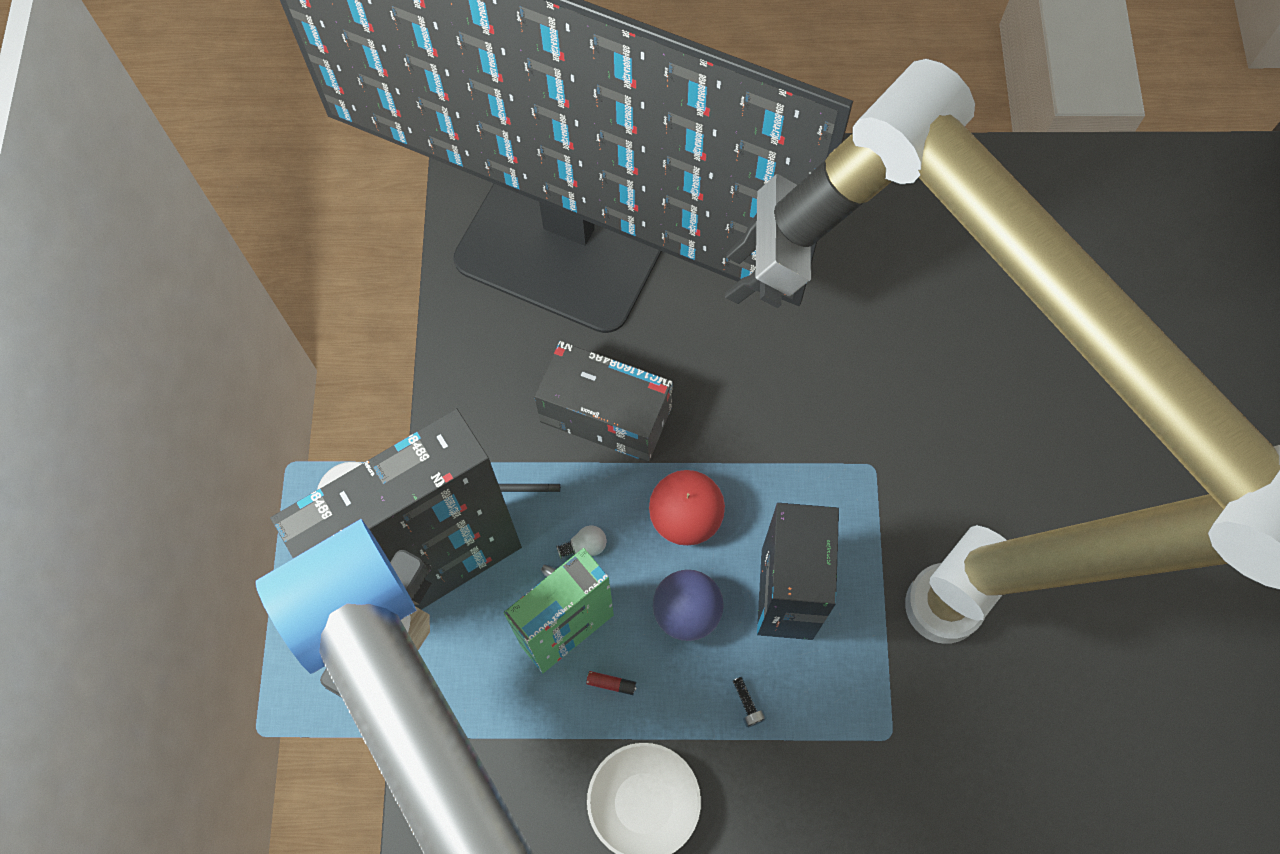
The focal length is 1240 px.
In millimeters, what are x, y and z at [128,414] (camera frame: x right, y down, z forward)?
(-587, -14, 1424)

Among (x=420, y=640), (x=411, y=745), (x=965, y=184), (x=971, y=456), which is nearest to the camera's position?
(x=411, y=745)

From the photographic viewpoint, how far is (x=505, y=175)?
1.359m

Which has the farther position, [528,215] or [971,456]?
[528,215]

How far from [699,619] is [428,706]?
0.493m

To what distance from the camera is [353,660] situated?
31.52 inches

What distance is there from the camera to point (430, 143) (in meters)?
1.369

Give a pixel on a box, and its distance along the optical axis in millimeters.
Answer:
(416, 506), 1055 millimeters

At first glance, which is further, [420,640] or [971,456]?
[971,456]

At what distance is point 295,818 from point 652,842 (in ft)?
3.132

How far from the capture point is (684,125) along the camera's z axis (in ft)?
3.676

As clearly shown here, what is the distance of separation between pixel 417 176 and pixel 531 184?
3.579 ft

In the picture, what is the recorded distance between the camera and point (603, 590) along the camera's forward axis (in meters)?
1.177

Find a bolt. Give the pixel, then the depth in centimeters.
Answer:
[748, 704], 125.7 centimeters

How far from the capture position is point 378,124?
1.383 metres

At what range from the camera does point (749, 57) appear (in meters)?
2.466

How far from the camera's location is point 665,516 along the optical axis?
1279 millimetres

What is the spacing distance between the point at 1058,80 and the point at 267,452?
148.3 cm

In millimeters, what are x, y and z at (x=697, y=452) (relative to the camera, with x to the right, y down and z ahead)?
(64, 28, 1371)
